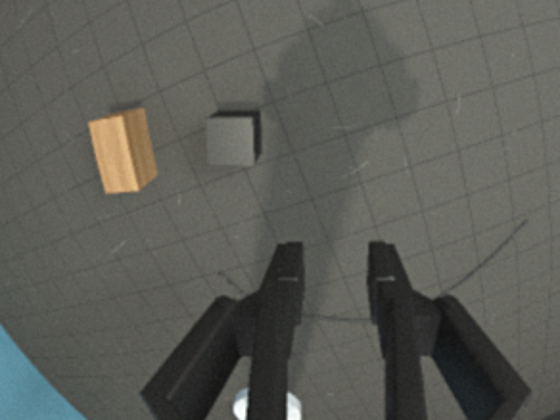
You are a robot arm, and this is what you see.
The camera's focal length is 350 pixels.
Operator: Please give distance of the cube seen at (234, 137) from the point at (91, 229).
[A] 4.8 centimetres
[B] 10.1 centimetres
[C] 21.3 centimetres
Robot: [C]
Operator: Depth of the cube seen at (234, 137) from the viewer?
[A] 6.8 centimetres
[B] 25.1 centimetres
[C] 10.5 centimetres
[D] 16.2 centimetres
Robot: [B]
Operator: Pick the farther one: the point at (135, 417) or the block seen at (123, 150).
[A] the block seen at (123, 150)
[B] the point at (135, 417)
Robot: [B]
Operator: Range to the point at (43, 29)?
[A] 12.1 centimetres
[B] 5.6 centimetres
[C] 26.2 centimetres
[D] 56.8 centimetres
Robot: [C]
Operator: By what amount is the point at (35, 125) deeper than the point at (455, 52)?
[A] 7.2 centimetres
[B] 3.8 centimetres
Robot: [A]
Operator: The point at (91, 229) vs the point at (415, 31): is the first one nearer the camera?
[A] Yes
[B] No
Robot: [B]
